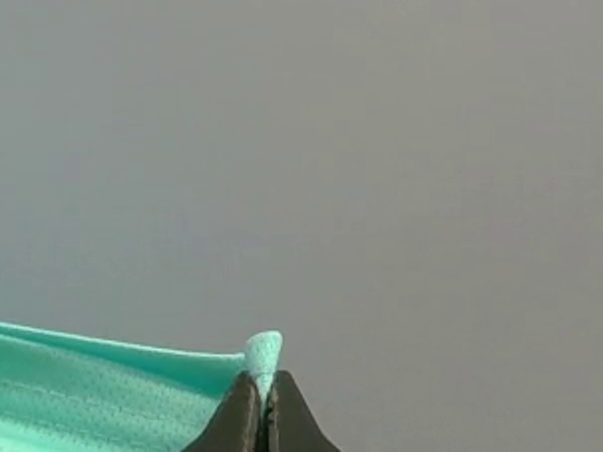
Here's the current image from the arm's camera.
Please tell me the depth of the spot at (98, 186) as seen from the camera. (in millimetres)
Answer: about 465 millimetres
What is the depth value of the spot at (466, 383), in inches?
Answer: about 19.1 inches
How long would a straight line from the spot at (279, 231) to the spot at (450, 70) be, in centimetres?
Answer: about 13.3 centimetres
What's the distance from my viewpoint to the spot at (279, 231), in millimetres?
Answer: about 468 millimetres
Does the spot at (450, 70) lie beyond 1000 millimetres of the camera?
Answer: no
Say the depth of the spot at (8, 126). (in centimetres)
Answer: about 45.8 centimetres
